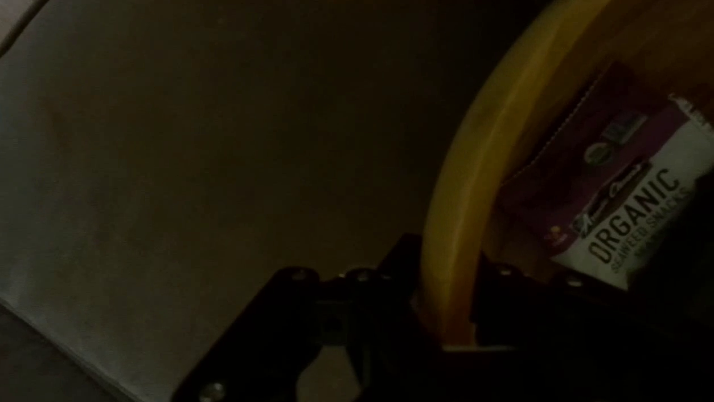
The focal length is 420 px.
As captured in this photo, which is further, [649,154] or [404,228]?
[404,228]

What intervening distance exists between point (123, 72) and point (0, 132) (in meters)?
0.08

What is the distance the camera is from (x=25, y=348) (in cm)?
25.4

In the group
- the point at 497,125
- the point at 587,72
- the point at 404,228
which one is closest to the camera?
the point at 497,125

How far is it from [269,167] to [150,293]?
0.336 feet

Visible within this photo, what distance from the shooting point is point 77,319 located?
0.25 metres

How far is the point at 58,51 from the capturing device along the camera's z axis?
25.9cm

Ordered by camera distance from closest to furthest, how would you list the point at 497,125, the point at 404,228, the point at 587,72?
1. the point at 497,125
2. the point at 587,72
3. the point at 404,228

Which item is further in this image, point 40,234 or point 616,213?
point 40,234

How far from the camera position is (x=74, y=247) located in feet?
0.82

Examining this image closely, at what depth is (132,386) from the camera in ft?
0.82

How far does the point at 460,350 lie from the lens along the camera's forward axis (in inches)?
3.57

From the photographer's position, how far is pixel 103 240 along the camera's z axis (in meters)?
0.25

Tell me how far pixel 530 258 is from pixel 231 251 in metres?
0.17

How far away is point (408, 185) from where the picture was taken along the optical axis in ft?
0.82

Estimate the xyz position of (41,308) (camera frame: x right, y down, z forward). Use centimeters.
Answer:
(-18.8, 6.4, 25.0)

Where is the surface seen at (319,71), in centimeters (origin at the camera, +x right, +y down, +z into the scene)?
(-2.3, -7.9, 25.5)

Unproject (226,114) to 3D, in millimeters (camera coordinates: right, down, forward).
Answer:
(-79, -53, 254)

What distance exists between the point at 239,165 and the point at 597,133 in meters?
0.19

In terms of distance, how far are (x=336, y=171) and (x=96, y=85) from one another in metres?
0.16

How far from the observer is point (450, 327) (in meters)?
0.09

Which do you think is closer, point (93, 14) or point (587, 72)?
point (587, 72)

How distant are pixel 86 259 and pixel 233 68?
0.14m
